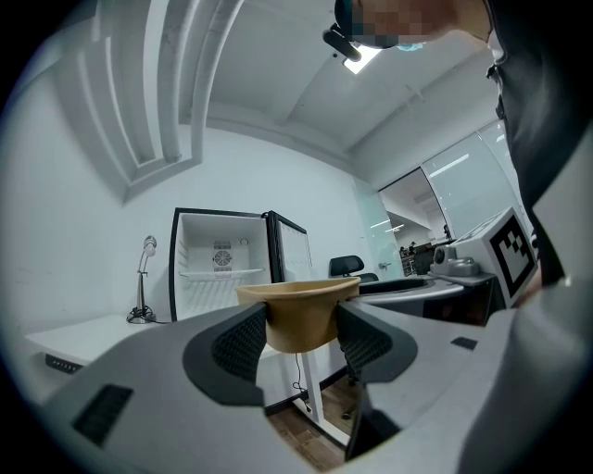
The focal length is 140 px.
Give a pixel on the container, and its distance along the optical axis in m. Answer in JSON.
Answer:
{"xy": [298, 313], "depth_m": 0.085}

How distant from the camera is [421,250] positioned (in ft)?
9.675

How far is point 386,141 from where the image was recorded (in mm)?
2035

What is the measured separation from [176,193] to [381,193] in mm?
3188

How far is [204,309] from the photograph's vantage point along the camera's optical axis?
562 millimetres

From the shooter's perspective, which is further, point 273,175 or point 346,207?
point 346,207

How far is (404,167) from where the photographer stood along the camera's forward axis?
1.873 m

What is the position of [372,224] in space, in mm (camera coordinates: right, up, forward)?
(1118, 177, 1987)

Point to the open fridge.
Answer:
[222, 268]

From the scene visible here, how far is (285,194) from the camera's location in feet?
4.211

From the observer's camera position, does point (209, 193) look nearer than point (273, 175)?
Yes

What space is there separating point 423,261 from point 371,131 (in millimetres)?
3302

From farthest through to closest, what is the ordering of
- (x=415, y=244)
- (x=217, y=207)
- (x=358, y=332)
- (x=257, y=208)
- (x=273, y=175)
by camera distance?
(x=415, y=244)
(x=273, y=175)
(x=257, y=208)
(x=217, y=207)
(x=358, y=332)

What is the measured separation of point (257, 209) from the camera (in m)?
1.068

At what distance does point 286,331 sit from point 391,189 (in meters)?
3.056

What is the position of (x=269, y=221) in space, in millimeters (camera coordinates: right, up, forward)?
(-140, 68, 651)

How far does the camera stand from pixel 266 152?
1.366 metres

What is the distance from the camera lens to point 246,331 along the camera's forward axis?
0.067 metres

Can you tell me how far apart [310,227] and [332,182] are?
2.868ft
